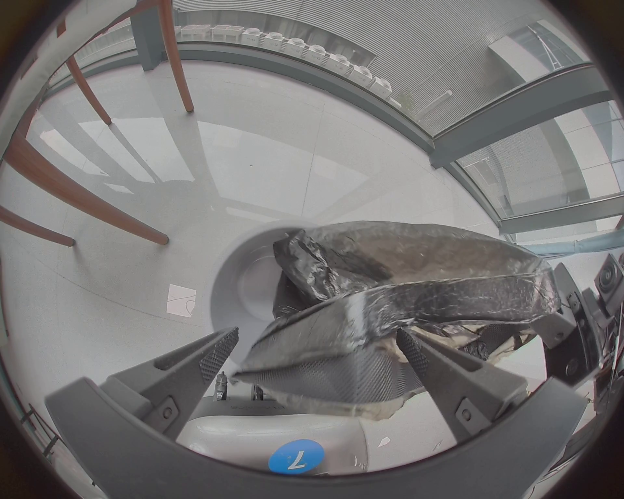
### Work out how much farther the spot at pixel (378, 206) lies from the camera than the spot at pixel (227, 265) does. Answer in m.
Around 0.388 m deeper.

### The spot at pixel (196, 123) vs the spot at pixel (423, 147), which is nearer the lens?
Pretty sure it's the spot at pixel (196, 123).

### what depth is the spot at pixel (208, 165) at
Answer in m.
Roughly 0.394 m.

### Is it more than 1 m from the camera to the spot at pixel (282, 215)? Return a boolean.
false

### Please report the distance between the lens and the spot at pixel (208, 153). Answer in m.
Approximately 0.395 m.

